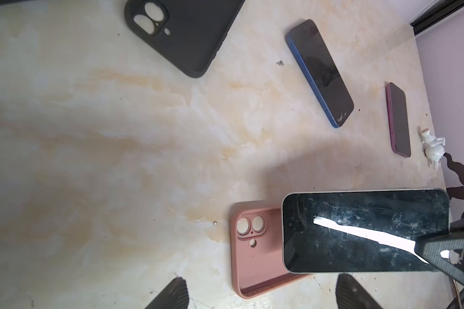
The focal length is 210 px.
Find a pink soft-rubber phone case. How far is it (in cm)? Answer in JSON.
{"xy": [260, 273], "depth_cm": 20.5}
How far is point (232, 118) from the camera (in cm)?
21.7
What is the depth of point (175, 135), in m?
0.181
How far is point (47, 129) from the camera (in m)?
0.135
